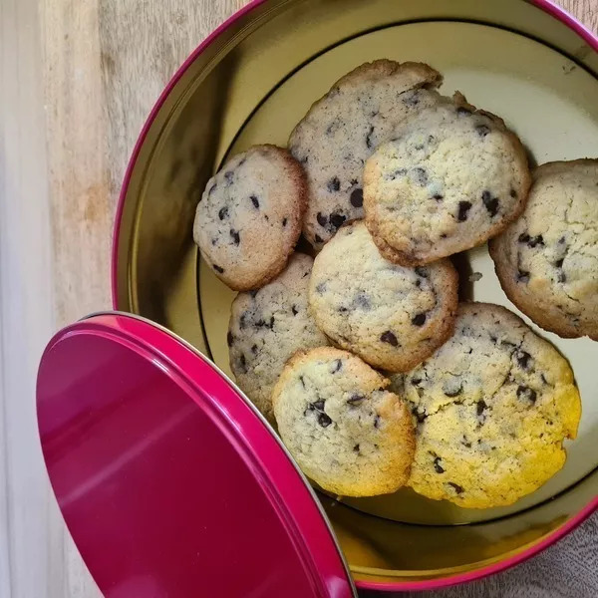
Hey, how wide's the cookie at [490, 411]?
~0.068m
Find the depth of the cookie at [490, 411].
~0.395m
